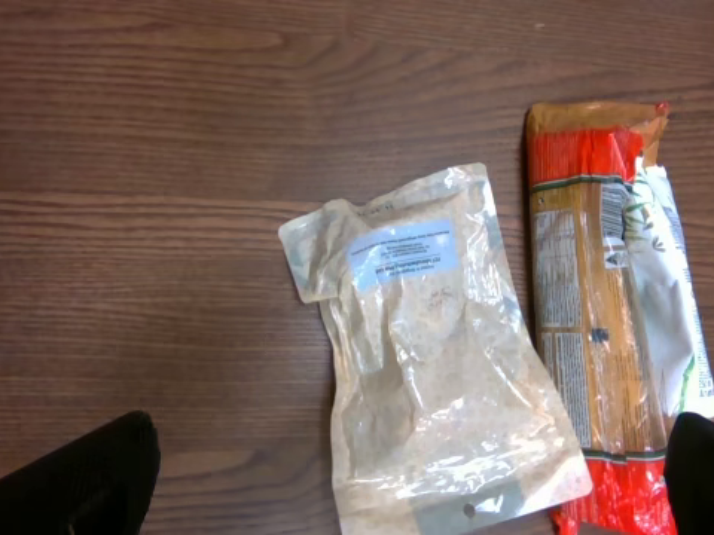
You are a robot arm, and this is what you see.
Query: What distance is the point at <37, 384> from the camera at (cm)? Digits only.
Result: 30.8
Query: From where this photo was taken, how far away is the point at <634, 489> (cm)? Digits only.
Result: 28.3
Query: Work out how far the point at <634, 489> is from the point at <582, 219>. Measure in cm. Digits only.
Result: 17.4
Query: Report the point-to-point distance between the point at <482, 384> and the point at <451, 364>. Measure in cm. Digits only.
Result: 2.4
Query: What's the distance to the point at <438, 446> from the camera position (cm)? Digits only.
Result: 29.2
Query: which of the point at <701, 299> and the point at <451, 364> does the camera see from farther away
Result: point at <701, 299>
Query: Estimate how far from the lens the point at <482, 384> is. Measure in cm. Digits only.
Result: 30.1
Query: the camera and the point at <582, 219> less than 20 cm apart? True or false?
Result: false
